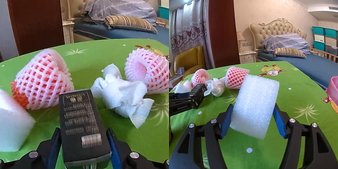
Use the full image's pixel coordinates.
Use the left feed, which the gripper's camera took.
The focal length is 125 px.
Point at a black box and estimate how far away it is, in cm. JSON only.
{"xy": [83, 121], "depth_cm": 11.7}
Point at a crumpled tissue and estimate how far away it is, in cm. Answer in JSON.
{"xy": [123, 94], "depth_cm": 13.5}
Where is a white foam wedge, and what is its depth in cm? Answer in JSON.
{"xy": [4, 127], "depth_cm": 10.3}
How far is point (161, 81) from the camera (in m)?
0.15
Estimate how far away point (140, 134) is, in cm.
14.5
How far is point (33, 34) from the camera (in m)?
0.56
